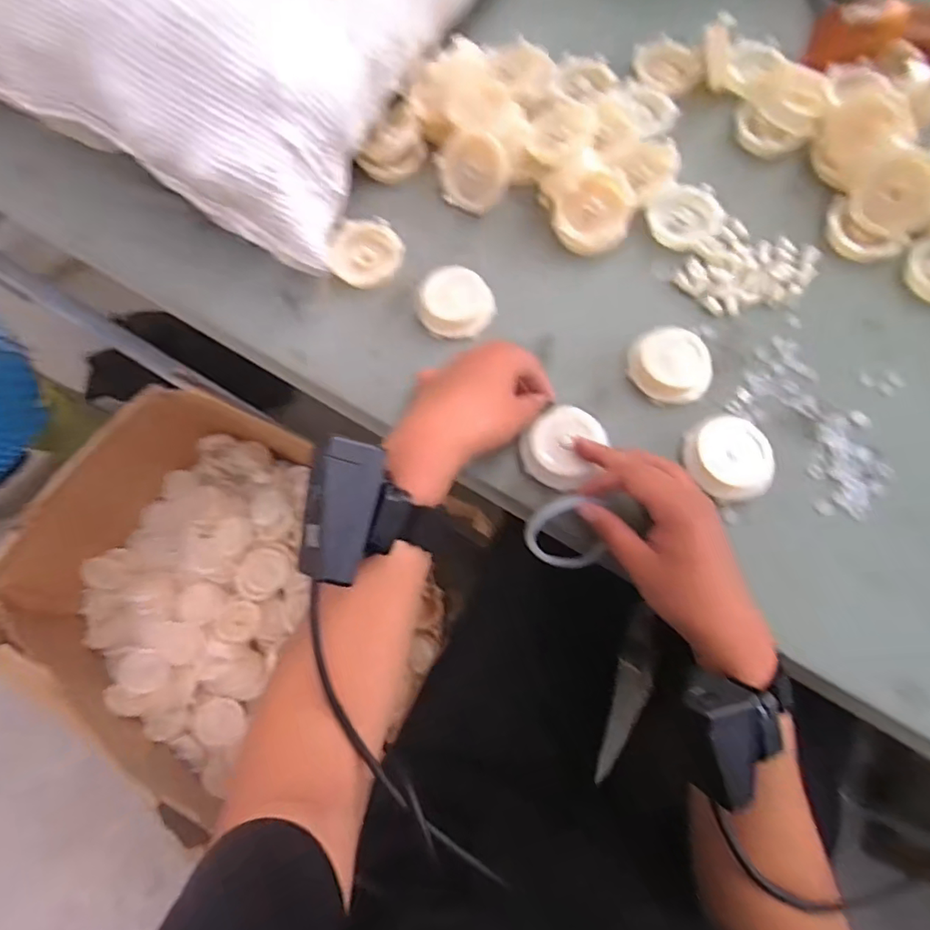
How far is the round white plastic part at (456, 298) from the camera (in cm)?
42.5
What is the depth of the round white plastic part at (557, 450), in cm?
38.8
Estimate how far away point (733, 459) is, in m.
0.371
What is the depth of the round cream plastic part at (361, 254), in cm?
44.9
